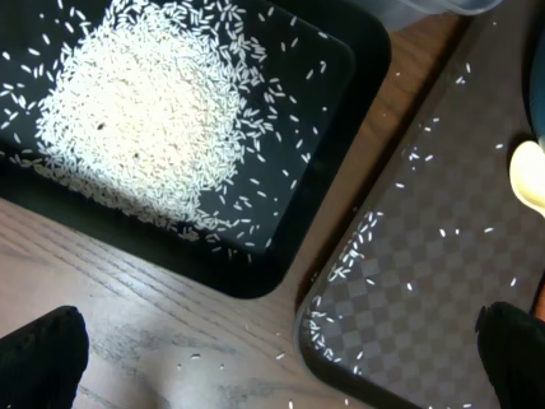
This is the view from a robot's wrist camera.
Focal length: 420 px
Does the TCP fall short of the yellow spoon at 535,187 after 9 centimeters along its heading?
yep

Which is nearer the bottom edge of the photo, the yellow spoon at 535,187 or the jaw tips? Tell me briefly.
The jaw tips are closer to the bottom edge than the yellow spoon at 535,187.

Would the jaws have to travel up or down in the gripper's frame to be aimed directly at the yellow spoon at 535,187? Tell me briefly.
It's down in the gripper's frame.

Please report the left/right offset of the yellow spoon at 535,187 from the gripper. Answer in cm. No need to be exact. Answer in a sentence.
Measured sideways from the fingers, the position of the yellow spoon at 535,187 is 18 centimeters to the right.

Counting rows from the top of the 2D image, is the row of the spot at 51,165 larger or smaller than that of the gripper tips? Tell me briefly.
The row number is smaller for the spot at 51,165.

